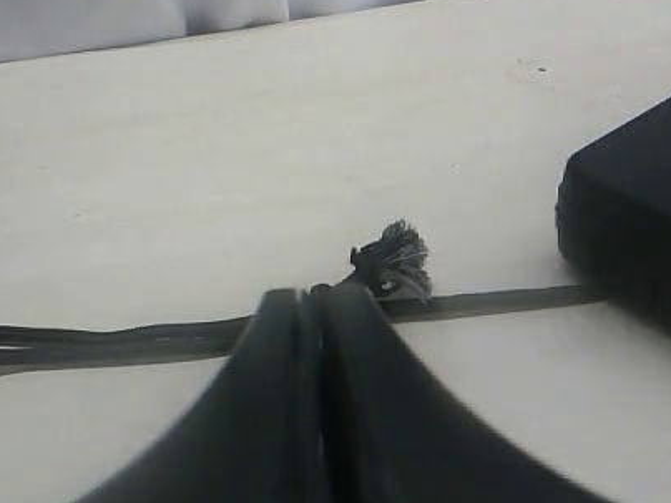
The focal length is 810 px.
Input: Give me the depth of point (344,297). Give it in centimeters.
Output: 11.1
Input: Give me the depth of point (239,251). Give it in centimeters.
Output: 42.9
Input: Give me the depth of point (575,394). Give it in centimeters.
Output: 34.2
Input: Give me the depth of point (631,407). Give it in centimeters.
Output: 33.5
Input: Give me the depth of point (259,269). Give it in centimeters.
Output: 41.6
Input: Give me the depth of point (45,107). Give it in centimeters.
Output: 57.1
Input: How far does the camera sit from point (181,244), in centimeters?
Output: 43.7
